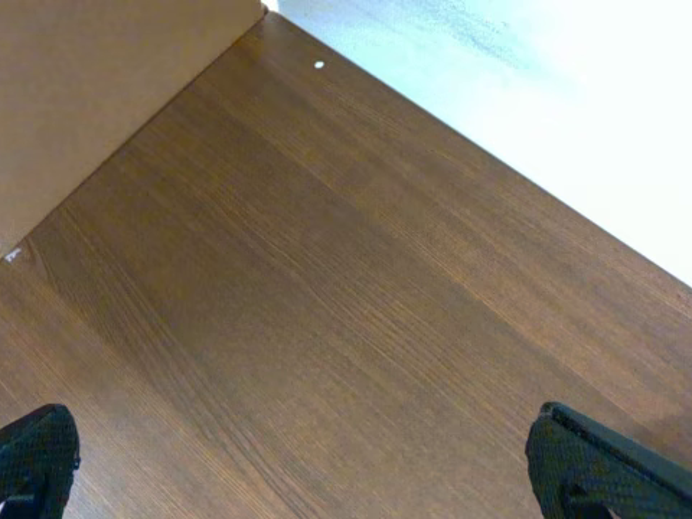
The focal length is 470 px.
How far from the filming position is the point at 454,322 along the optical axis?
0.476m

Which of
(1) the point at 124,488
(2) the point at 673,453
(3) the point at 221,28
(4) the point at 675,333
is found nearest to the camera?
(1) the point at 124,488

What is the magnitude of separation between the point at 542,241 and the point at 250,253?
30.8 centimetres

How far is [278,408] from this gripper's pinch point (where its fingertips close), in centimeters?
36.8

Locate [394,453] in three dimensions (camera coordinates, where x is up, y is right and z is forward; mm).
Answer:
(-179, 44, 434)

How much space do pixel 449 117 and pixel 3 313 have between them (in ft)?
1.724

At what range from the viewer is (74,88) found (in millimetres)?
430

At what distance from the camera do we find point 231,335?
1.516ft

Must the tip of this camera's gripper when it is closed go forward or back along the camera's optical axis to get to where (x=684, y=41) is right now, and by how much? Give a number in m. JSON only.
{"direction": "forward", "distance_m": 0.229}

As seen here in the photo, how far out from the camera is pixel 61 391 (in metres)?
0.438

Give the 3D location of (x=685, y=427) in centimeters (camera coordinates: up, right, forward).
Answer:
(-15.6, 31.4, 45.3)

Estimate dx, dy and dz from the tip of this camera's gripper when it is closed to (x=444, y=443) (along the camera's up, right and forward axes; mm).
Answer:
(-136, 99, 344)

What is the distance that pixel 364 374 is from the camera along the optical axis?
1.495ft

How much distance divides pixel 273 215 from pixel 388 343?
18.2 cm

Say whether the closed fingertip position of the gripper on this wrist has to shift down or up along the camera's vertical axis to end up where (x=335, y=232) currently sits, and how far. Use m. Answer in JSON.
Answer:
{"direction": "up", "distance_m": 0.062}

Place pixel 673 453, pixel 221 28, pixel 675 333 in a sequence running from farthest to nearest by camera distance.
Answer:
pixel 221 28 → pixel 675 333 → pixel 673 453

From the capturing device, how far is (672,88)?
0.353 meters

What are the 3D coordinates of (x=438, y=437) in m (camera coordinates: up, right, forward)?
(-0.165, 0.086, 0.440)

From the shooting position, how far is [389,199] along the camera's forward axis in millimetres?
515

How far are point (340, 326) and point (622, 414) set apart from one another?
27.6cm

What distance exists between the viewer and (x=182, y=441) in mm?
429

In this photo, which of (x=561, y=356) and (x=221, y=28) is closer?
(x=561, y=356)

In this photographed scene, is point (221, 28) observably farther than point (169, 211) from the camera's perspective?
Yes

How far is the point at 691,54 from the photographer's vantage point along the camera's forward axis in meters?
0.328

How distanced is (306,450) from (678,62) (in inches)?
16.58

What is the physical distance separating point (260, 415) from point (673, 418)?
387mm
